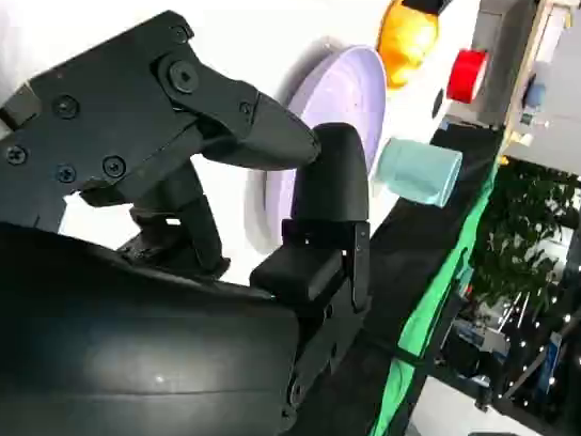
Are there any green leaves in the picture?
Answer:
Yes, on the right side.
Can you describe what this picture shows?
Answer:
A black robot gripper is over a white surface with a few colourful objects on it, and a room with leafy plants and small lights is in the background.
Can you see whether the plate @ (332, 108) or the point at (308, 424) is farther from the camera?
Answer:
point at (308, 424)
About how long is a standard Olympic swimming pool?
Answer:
50 metres.
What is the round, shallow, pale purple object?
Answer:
It is a plate.
